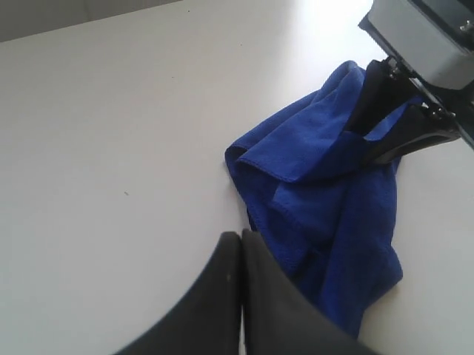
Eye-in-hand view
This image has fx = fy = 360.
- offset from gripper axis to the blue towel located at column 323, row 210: 7.4 cm to the right and 7.9 cm down
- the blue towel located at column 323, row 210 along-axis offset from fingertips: 17.9 cm
